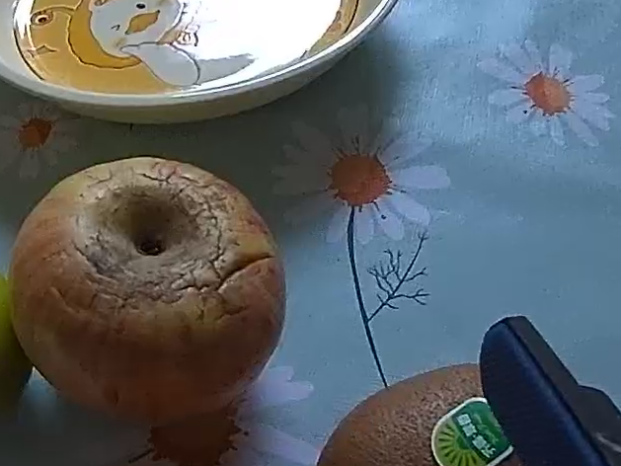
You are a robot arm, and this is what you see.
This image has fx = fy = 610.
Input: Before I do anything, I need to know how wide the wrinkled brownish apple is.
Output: 6.6 centimetres
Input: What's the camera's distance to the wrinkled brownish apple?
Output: 13.3 centimetres
